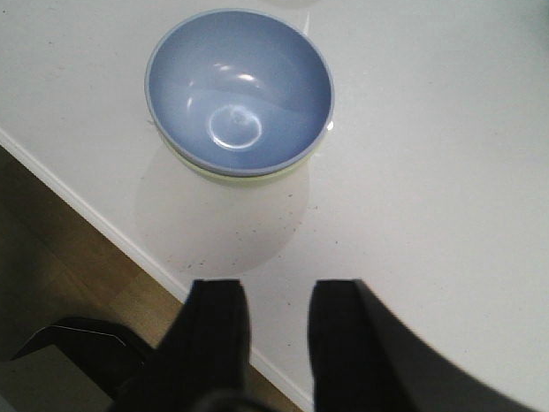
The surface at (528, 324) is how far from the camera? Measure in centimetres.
33

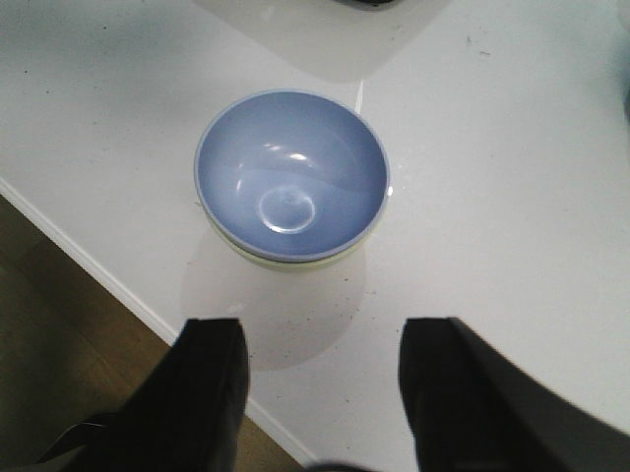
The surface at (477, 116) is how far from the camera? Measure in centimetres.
45

